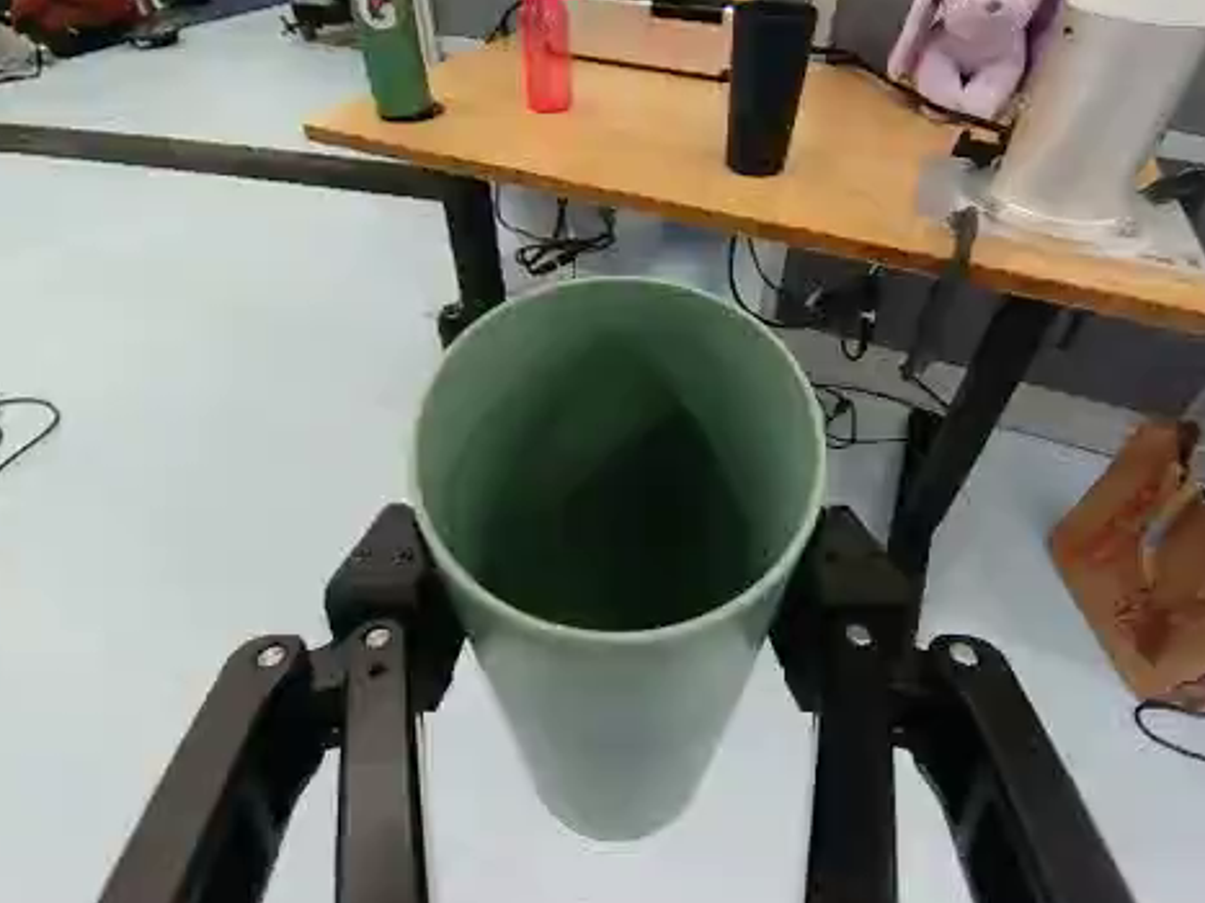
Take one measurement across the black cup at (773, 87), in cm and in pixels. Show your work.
True size ≈ 7.0 cm
Opposite edges: (732, 85), (802, 90)
Size in the image = √((802 − 732)² + (90 − 85)²) = 70 px
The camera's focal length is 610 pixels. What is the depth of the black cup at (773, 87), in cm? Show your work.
Depth = focal length × true size / size in the image = 610 × 7.0 / 70 = 61.0 cm
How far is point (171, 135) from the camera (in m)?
2.43
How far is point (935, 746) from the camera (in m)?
0.11
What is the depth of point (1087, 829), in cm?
8.6
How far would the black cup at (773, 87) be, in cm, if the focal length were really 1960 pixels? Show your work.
Depth = focal length × true size / size in the image = 1960 × 7.0 / 70 = 196.0 cm
